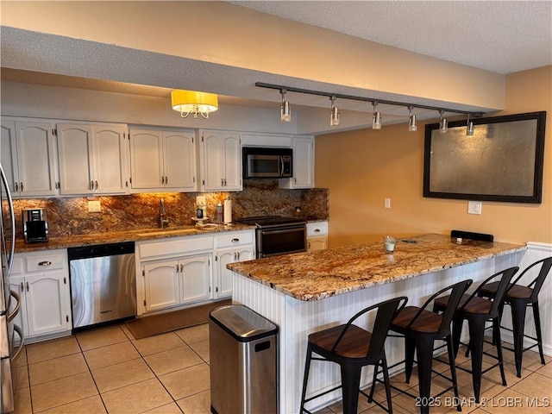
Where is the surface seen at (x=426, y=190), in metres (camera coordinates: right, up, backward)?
(1.56, 0.17, -3.78)

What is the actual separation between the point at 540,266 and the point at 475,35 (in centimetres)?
205

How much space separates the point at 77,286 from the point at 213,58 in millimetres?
2753

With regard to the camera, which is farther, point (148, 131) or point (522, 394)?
point (148, 131)

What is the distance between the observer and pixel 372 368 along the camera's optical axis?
267 cm

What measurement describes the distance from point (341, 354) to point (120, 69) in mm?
1864

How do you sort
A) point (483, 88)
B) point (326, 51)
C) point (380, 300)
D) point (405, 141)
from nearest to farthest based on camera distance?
point (326, 51)
point (380, 300)
point (483, 88)
point (405, 141)

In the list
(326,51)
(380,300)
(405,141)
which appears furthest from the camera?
(405,141)

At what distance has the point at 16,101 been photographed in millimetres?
3357

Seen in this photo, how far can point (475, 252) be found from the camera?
2912mm

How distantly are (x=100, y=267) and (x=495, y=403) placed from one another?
11.4ft

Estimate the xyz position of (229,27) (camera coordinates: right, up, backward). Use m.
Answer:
(-0.23, 0.90, -1.83)

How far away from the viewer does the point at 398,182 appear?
4094mm

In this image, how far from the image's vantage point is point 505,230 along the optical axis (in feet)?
10.7

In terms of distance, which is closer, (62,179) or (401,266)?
(401,266)

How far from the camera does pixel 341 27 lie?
2135mm

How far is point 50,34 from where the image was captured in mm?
1447

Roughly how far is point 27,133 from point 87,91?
27.1 inches

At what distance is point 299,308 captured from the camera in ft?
7.22

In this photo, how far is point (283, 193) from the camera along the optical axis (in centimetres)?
552

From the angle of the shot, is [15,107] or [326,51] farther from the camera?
[15,107]

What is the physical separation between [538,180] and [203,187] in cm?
337

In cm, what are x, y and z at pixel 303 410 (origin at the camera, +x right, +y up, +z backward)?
(16, -121, -218)
